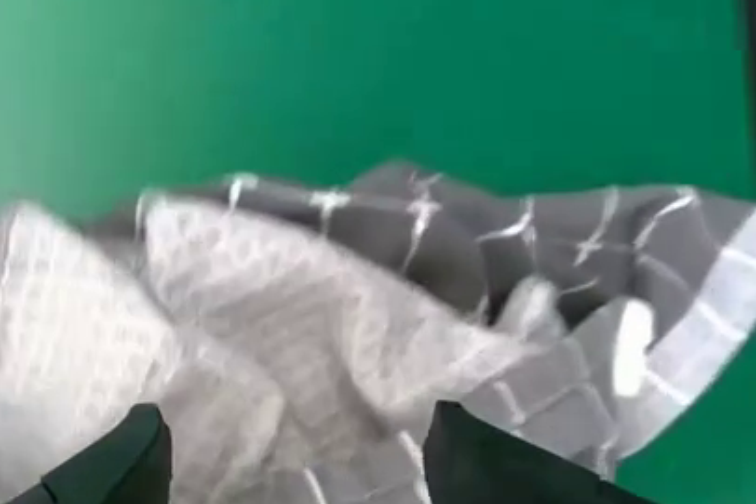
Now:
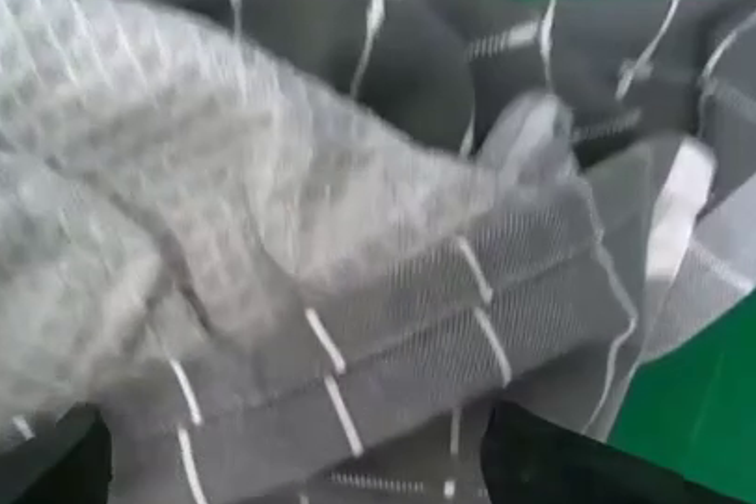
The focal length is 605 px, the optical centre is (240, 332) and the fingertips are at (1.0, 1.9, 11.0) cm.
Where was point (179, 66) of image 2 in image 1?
[294, 263]
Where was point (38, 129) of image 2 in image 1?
[188, 305]
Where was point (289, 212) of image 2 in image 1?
[374, 364]
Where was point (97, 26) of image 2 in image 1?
[237, 236]
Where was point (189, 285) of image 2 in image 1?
[295, 414]
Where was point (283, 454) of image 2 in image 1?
out of view
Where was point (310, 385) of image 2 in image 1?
[402, 484]
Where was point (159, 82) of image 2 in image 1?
[278, 274]
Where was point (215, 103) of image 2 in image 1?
[317, 287]
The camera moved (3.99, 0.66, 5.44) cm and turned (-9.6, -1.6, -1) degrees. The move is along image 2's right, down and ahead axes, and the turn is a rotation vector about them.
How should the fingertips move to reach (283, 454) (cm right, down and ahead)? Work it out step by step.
In image 1: out of view, so can't triangulate
Estimated depth ≈ 11.6 cm
Right of the camera = (x − centre x) × depth ÷ focal length = (283 − 240) × 11.6 ÷ 605 = 0.8 cm
Down from the camera = (y − centre y) × depth ÷ focal length = (454 − 332) × 11.6 ÷ 605 = 2.3 cm
From the fingertips = (right, down, depth) − fingertips = (0.8, 2.3, 11.6) − (1.0, 1.9, 11.0) = (-0.2, 0.4, 0.6) cm
Is that point where the fingertips would close? yes
